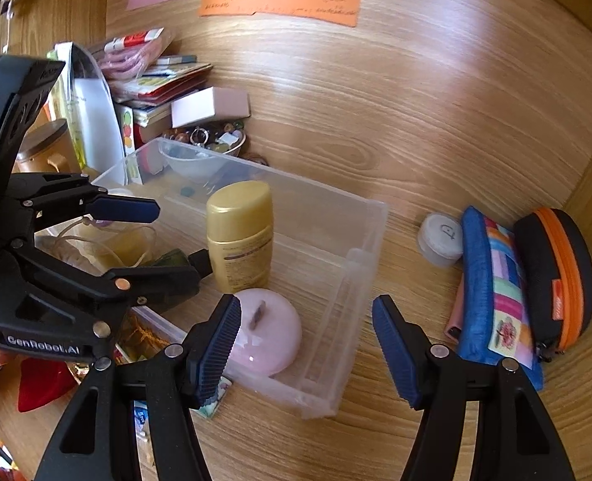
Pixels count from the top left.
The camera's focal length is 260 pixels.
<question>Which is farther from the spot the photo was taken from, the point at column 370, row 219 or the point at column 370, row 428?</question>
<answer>The point at column 370, row 219</answer>
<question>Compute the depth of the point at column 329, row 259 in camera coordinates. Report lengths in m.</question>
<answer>0.251 metres</answer>
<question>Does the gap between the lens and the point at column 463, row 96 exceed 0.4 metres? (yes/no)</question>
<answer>No</answer>
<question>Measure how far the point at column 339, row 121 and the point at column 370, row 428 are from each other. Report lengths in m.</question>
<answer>0.302 metres</answer>
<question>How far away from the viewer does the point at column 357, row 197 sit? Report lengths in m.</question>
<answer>0.205 metres</answer>
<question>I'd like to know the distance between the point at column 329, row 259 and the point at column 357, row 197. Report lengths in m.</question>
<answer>0.073 metres</answer>
